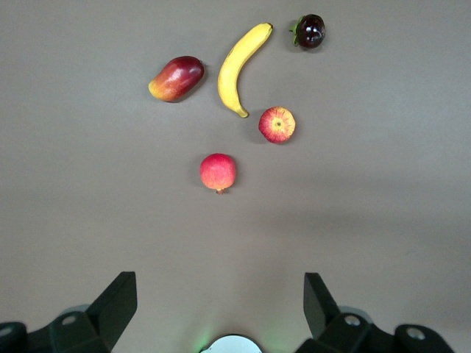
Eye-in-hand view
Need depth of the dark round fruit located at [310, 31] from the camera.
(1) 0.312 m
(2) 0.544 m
(2) 0.544 m
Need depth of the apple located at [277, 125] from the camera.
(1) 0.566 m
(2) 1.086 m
(1) 0.566 m
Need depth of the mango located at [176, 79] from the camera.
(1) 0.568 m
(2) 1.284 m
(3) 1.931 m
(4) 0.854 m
(1) 0.568 m
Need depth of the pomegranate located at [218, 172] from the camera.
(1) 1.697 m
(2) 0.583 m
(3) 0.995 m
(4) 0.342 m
(2) 0.583 m
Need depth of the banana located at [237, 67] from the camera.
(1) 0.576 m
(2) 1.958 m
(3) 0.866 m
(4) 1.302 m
(1) 0.576 m
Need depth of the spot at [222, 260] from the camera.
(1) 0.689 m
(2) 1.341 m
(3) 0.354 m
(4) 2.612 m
(1) 0.689 m
